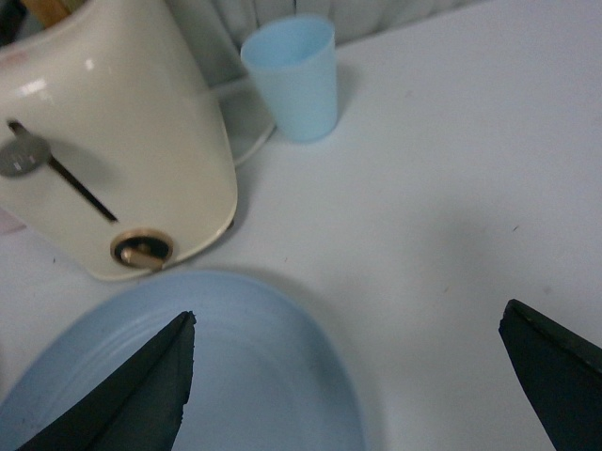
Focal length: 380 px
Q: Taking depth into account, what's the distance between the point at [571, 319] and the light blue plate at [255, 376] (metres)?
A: The distance is about 0.18 metres.
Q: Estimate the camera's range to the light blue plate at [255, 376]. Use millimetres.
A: About 217 millimetres.
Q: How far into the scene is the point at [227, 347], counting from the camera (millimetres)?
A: 231 millimetres.
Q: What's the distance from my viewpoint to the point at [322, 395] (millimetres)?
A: The point at [322, 395] sits about 196 millimetres away.
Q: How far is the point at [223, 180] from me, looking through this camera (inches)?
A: Around 10 inches.
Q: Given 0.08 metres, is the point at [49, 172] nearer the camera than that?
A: no
